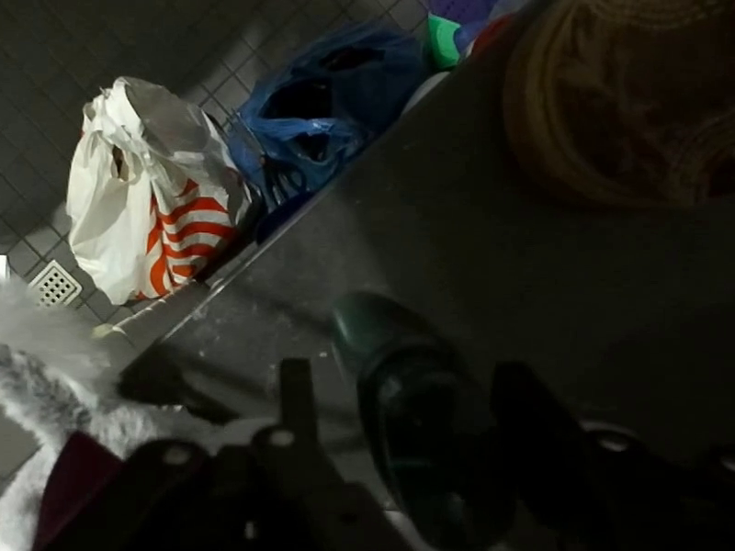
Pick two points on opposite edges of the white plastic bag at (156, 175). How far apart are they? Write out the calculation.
Real span ~ 30.1 cm
Edges: (71, 247), (216, 126)
Span in the image = sqrt((216 - 71)**2 + (247 - 126)**2) = 189 px
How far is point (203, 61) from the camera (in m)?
1.115
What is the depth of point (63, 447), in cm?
22.4
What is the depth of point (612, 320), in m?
0.262
